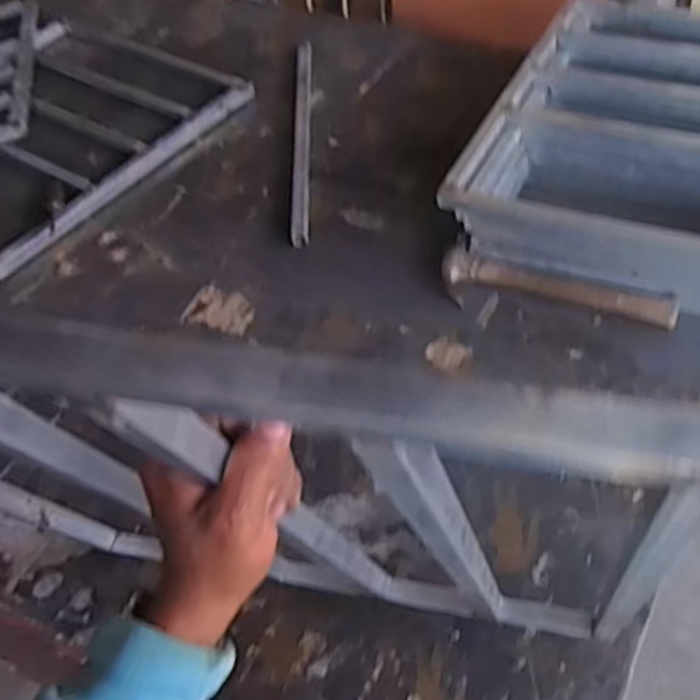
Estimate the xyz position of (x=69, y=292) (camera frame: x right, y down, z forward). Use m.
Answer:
(-0.392, -0.081, 1.131)

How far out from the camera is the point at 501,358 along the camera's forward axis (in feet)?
2.946

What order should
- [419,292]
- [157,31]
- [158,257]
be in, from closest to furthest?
[419,292] → [158,257] → [157,31]

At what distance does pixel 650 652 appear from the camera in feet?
4.145

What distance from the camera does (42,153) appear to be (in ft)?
4.328

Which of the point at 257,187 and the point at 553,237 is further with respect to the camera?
the point at 257,187

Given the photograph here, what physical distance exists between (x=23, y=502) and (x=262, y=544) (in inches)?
16.11

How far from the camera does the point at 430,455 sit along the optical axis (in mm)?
296

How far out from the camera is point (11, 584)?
832 mm

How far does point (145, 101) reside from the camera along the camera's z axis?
4.533 ft

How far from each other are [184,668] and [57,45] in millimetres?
1480

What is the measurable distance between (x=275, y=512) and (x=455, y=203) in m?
0.625

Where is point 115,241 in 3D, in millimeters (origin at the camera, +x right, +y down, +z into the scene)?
(-345, -165, 1189)

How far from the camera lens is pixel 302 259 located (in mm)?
1076

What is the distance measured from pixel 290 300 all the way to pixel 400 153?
0.341 m

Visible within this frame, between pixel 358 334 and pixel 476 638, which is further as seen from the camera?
pixel 358 334

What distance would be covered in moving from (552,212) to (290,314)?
0.383 m

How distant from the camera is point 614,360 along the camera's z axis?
862 millimetres

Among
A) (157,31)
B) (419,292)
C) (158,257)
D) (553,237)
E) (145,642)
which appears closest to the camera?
(145,642)

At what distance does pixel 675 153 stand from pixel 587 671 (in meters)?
0.677

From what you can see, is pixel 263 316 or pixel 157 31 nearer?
pixel 263 316

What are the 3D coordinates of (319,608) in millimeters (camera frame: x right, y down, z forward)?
(-26, 268, 741)

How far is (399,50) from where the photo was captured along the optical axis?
54.98 inches
